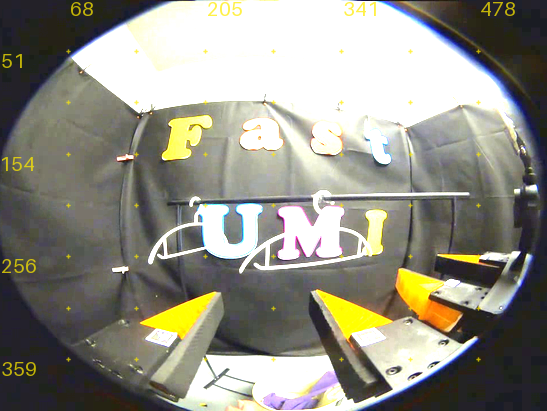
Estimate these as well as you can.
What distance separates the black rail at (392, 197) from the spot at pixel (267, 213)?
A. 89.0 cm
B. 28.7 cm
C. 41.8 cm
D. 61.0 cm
D
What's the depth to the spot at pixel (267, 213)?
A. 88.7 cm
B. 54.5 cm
A
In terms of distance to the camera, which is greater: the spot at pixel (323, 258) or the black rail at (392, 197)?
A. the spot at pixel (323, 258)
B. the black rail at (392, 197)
A
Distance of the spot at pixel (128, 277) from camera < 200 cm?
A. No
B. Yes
B
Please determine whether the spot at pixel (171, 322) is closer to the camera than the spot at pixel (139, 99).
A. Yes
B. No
A
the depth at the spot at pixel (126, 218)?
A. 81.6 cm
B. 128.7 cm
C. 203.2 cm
A
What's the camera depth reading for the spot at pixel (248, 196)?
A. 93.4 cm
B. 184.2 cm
A
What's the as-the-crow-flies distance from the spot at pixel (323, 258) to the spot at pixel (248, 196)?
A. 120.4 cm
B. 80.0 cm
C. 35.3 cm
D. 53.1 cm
D
